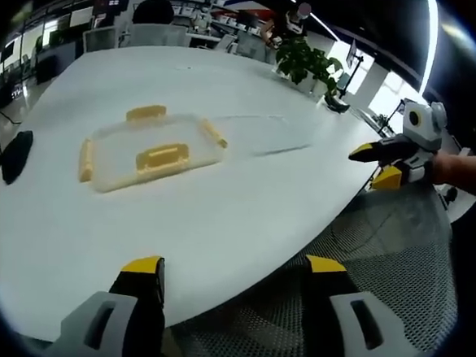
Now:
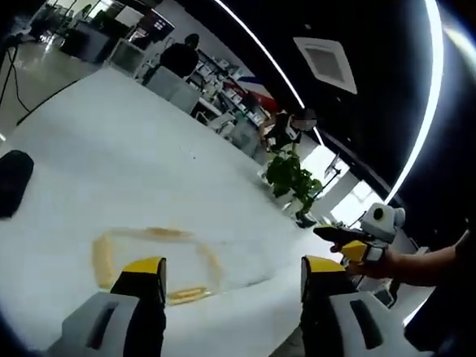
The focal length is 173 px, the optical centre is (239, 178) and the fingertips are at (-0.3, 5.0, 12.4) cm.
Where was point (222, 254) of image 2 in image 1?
[227, 127]
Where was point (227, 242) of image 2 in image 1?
[234, 116]
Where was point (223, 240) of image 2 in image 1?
[228, 115]
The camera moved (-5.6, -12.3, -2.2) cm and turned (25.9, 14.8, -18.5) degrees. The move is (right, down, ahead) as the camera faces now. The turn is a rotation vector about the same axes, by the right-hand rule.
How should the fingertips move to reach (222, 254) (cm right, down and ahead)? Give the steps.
Match in image 1: (227, 127)
Lens distortion: too large to triangulate
Depth by eye ≈ 32.0 cm
Right of the camera ≈ -3.5 cm
Down from the camera ≈ 15.3 cm
From the fingertips = (right, down, depth) − fingertips = (-3.5, 15.3, 32.0) − (-0.3, 5.0, 12.4) = (-3.2, 10.3, 19.6) cm
Would the fingertips close on that exact spot? no
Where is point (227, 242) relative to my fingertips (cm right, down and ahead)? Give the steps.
Match in image 1: (234, 116)
Lens distortion: too large to triangulate
Depth by eye ≈ 36.5 cm
Right of the camera ≈ -2.8 cm
Down from the camera ≈ 14.4 cm
From the fingertips = (right, down, depth) − fingertips = (-2.8, 14.4, 36.5) − (-0.3, 5.0, 12.4) = (-2.5, 9.4, 24.1) cm
Would the fingertips close on that exact spot? no
